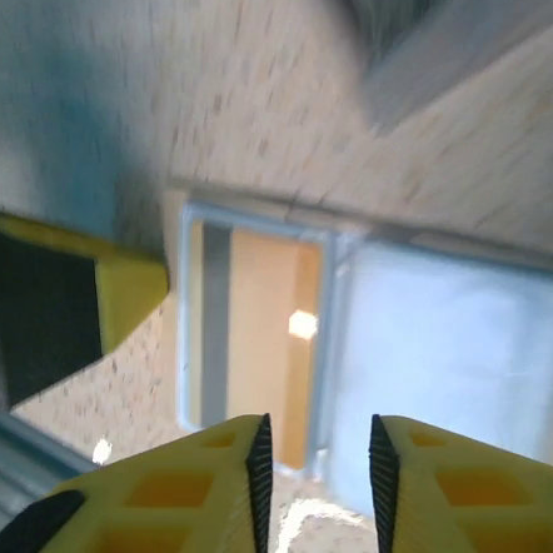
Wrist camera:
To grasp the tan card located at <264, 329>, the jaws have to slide left.
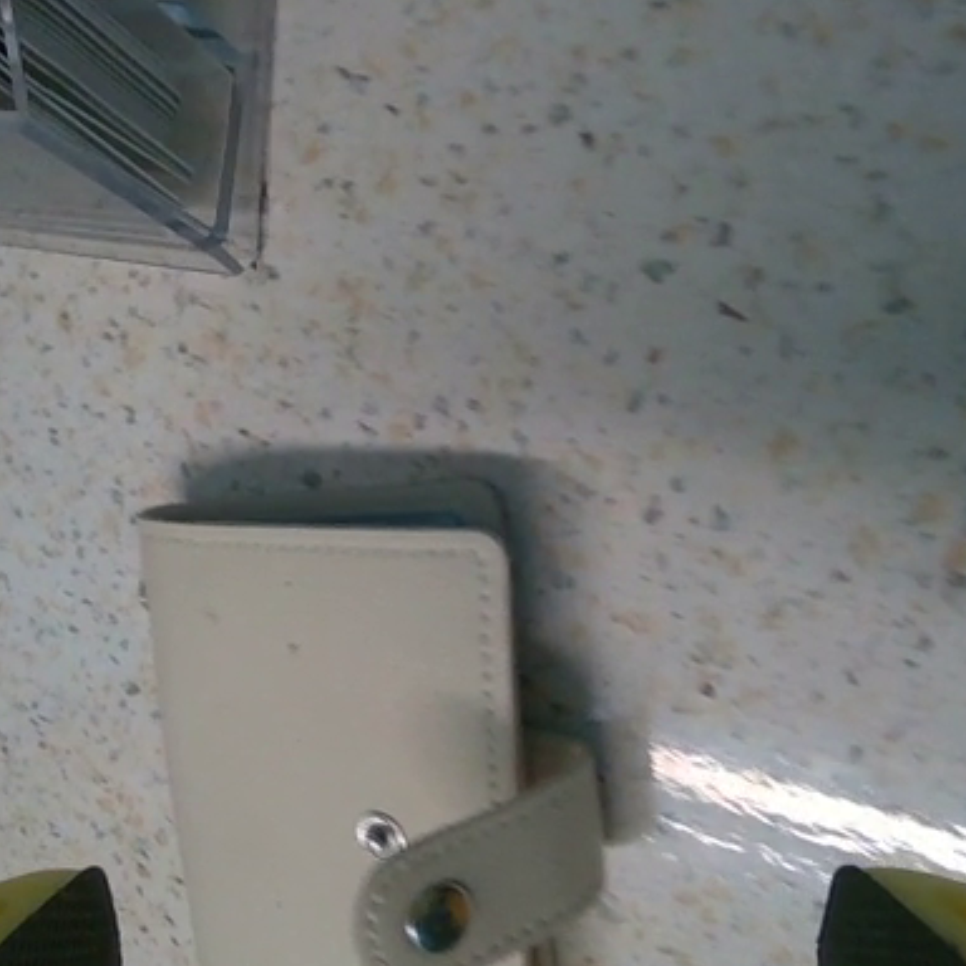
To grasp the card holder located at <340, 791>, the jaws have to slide left.
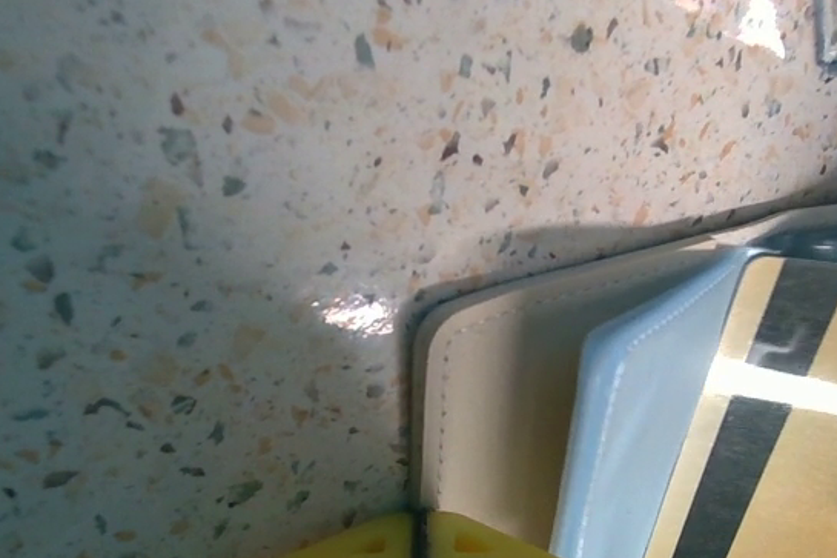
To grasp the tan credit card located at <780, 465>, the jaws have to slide right.
